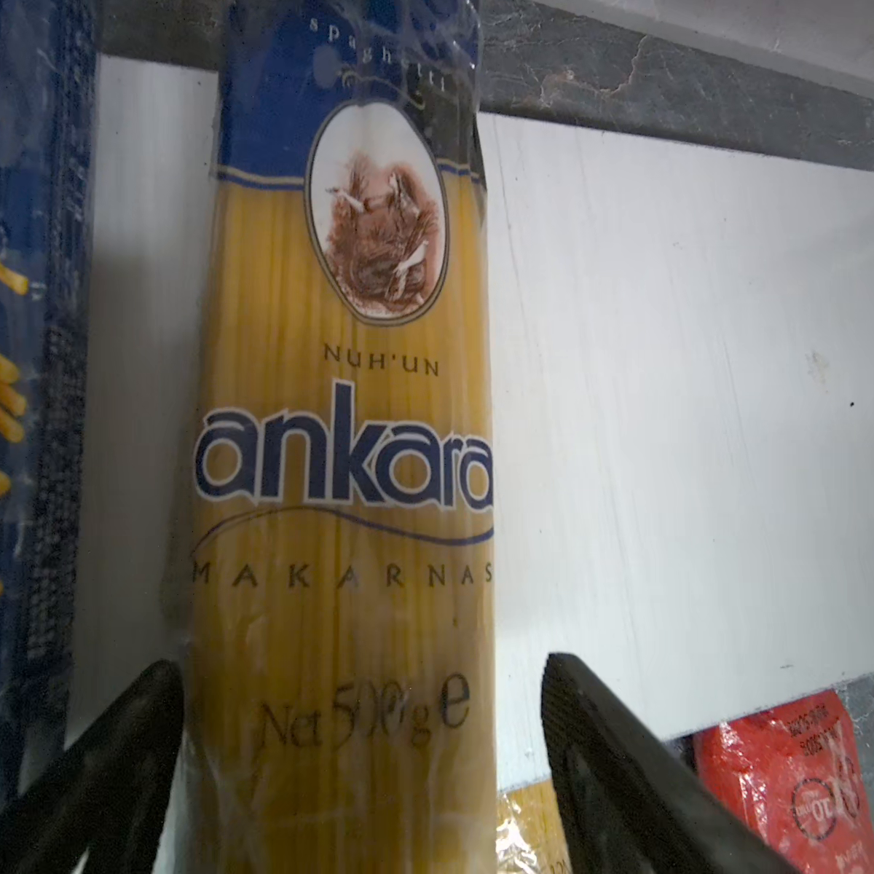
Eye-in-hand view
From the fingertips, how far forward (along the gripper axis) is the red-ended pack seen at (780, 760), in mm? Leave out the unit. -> 55
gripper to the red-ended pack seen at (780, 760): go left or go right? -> right
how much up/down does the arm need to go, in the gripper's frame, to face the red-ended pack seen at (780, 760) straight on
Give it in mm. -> down 117
